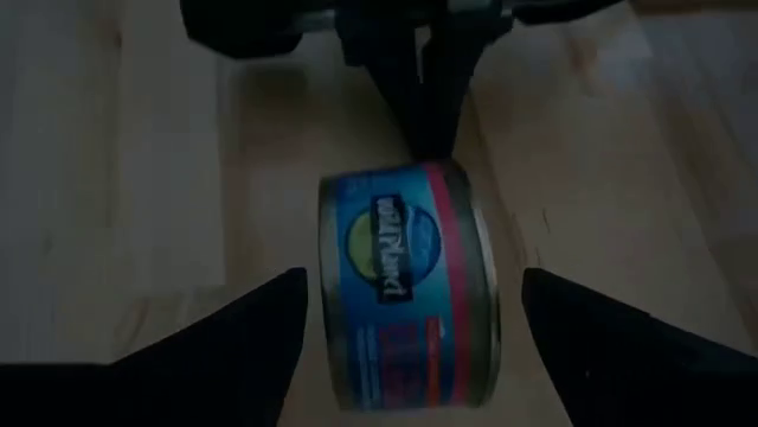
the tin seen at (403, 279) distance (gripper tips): 0.010 meters.
